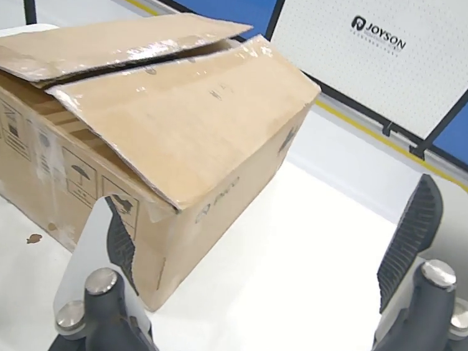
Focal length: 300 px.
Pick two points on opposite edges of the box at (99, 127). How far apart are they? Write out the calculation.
Actual span ≈ 30.1 cm
Edges: (28, 216), (191, 14)
Span in pixels = √((191 − 28)² + (216 − 14)²) = 260 px
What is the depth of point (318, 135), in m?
2.019
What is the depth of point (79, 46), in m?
0.254
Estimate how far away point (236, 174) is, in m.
0.261
